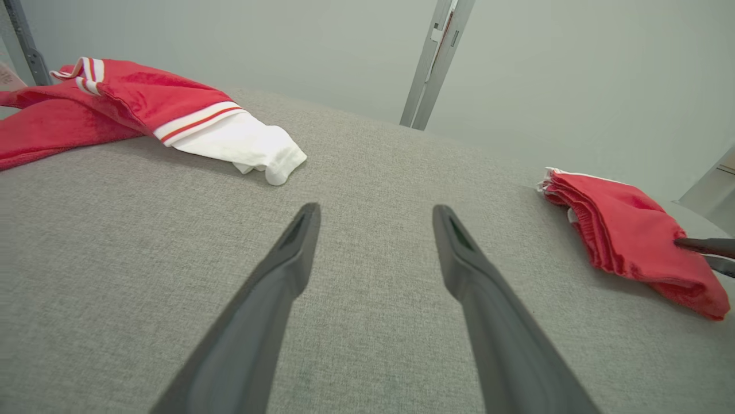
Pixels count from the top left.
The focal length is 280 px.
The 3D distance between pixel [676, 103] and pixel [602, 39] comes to 32.0 centimetres.
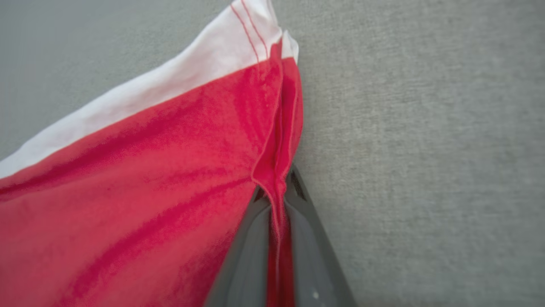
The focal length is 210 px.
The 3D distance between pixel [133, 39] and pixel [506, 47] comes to 23.5 centimetres.
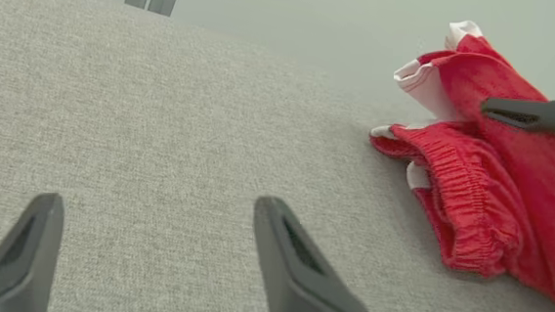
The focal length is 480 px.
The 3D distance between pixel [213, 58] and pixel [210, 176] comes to 14.6 centimetres.
